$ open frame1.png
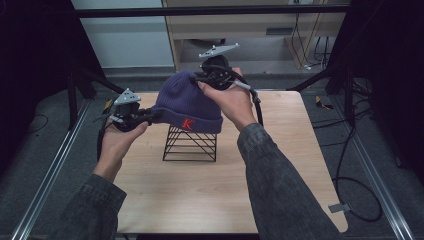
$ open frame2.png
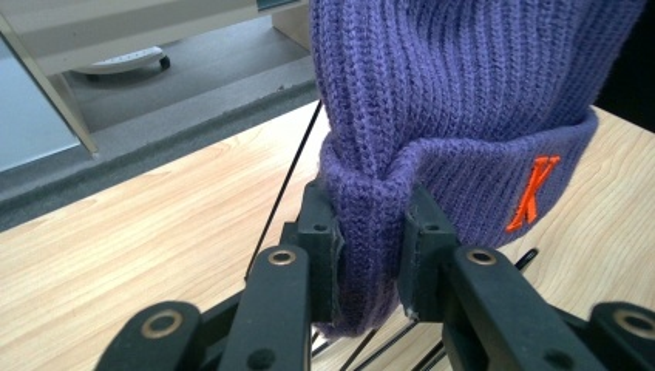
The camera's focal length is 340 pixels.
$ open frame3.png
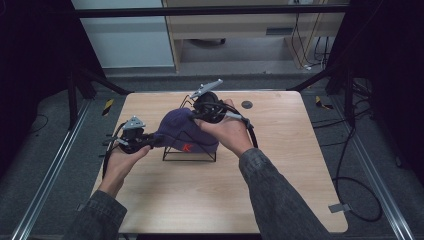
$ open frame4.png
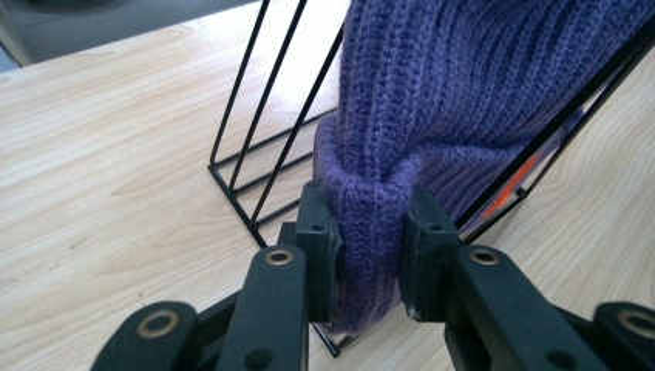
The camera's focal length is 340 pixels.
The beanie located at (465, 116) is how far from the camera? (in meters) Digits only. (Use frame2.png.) 0.096
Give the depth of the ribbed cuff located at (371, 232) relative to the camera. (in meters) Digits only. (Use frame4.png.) 0.085
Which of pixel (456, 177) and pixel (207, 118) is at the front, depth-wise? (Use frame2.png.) pixel (456, 177)
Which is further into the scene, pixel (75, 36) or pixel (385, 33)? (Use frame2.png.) pixel (75, 36)
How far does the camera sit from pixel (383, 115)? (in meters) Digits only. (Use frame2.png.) 0.079
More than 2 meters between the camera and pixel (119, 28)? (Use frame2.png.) no
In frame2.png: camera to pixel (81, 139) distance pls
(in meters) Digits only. 1.200
